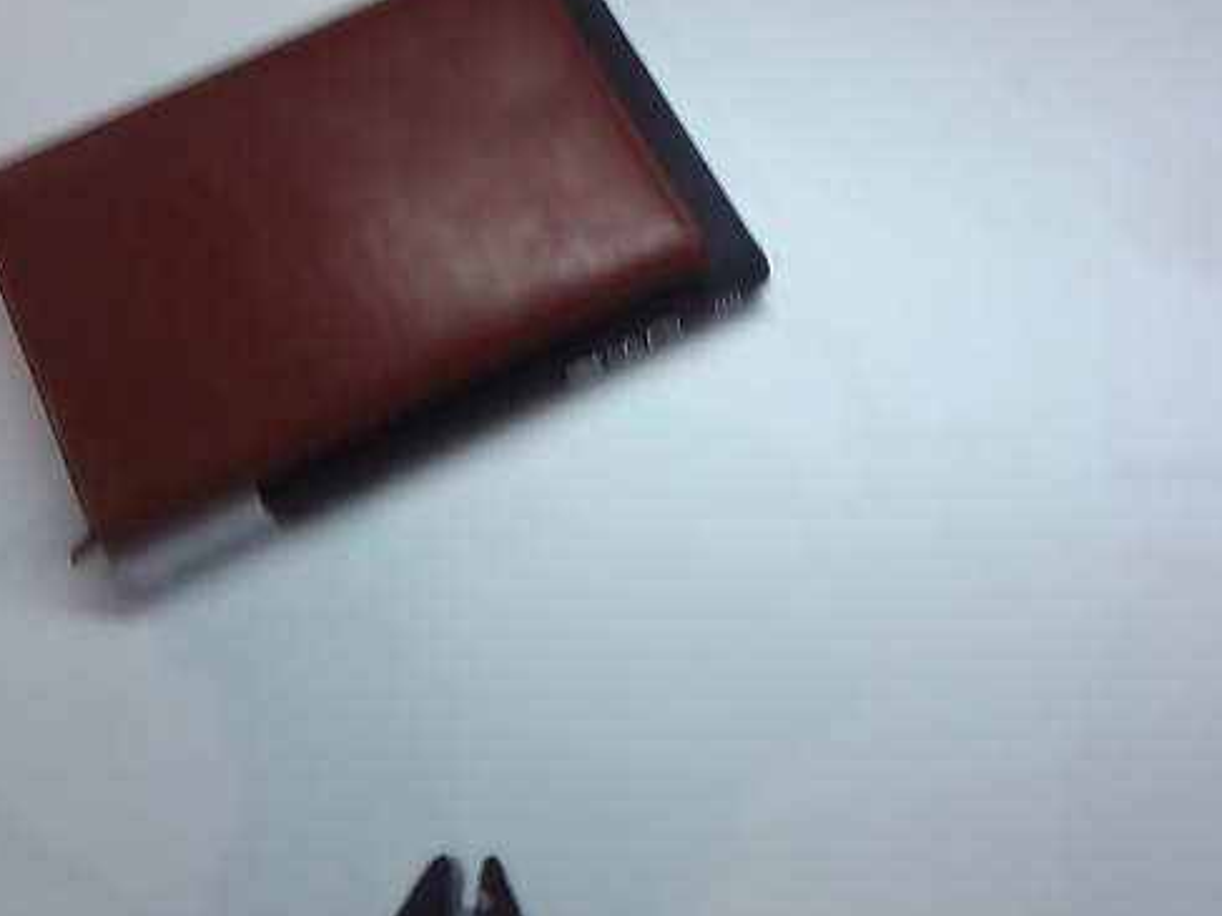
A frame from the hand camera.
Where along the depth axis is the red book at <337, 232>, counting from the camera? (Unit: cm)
39.2
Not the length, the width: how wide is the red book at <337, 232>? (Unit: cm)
15.6
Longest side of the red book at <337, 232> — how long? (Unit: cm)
24.2
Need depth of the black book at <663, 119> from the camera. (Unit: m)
0.421
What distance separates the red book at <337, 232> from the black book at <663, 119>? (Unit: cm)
12.7
